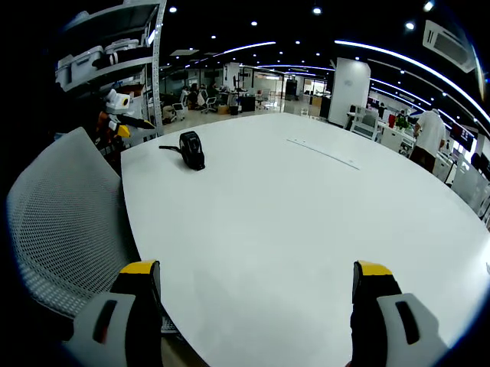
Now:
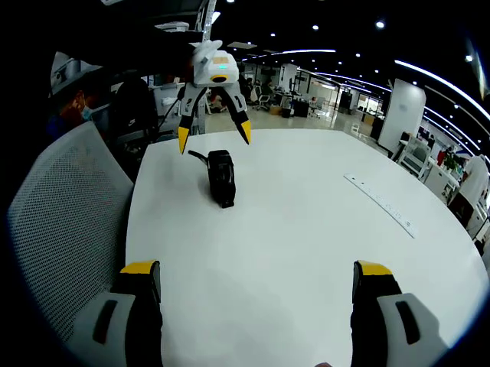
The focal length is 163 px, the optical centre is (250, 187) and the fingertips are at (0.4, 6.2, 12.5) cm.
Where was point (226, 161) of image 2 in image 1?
[194, 136]
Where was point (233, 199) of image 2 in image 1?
[203, 163]
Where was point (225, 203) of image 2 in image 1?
[199, 167]
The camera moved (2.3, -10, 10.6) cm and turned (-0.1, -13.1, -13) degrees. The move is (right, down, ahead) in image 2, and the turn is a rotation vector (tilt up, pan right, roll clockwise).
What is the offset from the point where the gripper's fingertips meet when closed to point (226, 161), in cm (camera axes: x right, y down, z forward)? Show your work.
In image 1: (194, 136)
Lens distortion: too large to triangulate
Estimated depth ≈ 29.5 cm
Right of the camera ≈ -4.5 cm
Down from the camera ≈ -4.8 cm
Offset = (right, down, depth) - fingertips = (-4.5, -4.8, 29.5) - (0.4, 6.2, 12.5) = (-4.9, -11.0, 17.0) cm
Would the fingertips close on that exact spot? no
